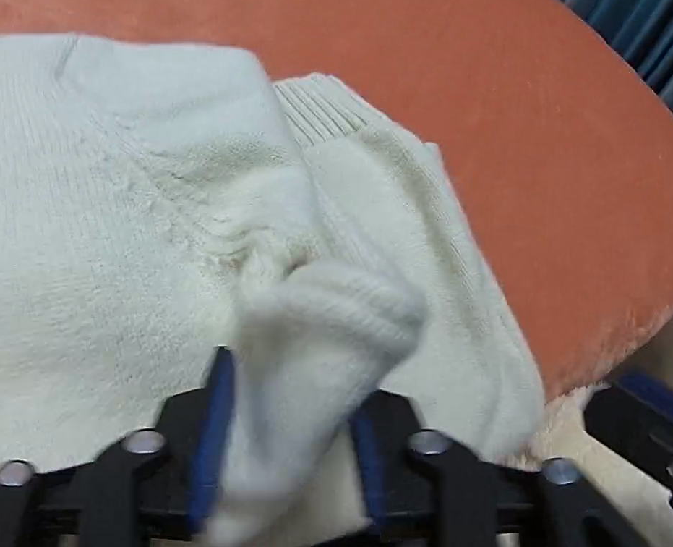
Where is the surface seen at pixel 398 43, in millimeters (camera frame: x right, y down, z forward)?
(73, -247, 435)

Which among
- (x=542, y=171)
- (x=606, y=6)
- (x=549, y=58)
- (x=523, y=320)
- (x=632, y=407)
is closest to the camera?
(x=632, y=407)

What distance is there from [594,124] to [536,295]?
37.1cm

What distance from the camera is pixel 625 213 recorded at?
0.42 m

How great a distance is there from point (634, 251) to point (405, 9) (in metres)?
0.40

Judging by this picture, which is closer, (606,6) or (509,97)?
(509,97)

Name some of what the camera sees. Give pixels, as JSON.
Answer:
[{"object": "cream knit sweater", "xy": [56, 242]}]

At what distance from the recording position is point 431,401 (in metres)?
0.20

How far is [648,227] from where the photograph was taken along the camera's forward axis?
42.9 centimetres

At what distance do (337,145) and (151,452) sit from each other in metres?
0.23

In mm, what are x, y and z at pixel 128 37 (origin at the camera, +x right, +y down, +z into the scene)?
(-175, -202, 311)

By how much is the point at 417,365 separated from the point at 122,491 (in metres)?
0.17

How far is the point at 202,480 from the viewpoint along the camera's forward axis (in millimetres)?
69

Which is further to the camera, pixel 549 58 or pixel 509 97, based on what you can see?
pixel 549 58

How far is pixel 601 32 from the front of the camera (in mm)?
1197

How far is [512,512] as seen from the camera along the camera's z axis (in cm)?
6.7

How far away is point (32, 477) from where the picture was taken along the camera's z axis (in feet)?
0.20

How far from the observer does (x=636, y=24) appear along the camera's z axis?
105.7 cm
